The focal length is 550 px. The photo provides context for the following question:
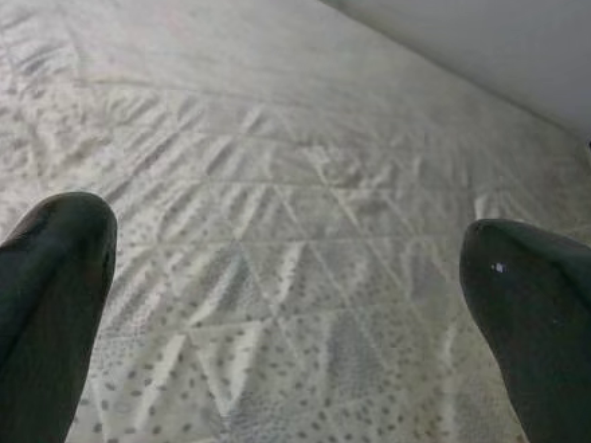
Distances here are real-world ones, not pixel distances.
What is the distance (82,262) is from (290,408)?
44.4cm

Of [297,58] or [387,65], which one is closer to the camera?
[297,58]

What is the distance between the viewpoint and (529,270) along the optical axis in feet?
0.279

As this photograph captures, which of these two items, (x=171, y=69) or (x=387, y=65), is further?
(x=387, y=65)

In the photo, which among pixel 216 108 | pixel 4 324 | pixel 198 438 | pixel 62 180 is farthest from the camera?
pixel 216 108

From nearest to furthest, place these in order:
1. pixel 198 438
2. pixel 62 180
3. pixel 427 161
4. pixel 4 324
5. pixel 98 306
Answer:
pixel 4 324 < pixel 98 306 < pixel 198 438 < pixel 62 180 < pixel 427 161

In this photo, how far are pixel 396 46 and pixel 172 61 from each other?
672 millimetres

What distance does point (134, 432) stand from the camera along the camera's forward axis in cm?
41.6

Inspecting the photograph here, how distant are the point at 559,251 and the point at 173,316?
455 millimetres

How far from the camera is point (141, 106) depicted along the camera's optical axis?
707 millimetres

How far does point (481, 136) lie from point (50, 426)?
1145 millimetres

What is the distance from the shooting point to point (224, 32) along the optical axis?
966mm

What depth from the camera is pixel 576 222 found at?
102.4 centimetres

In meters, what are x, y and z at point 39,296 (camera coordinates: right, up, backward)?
(-0.032, -0.009, -0.067)

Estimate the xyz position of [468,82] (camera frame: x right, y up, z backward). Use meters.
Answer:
(0.408, 0.330, -1.318)

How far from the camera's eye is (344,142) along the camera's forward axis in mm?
871

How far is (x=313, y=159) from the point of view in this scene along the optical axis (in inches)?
31.45

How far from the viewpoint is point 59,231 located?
80 millimetres

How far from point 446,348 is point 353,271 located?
5.27 inches

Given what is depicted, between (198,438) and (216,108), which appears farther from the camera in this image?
(216,108)

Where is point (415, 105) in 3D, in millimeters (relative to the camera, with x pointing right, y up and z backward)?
(238, 232, -1102)

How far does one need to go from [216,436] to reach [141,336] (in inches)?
4.18

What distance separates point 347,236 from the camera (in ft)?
2.315
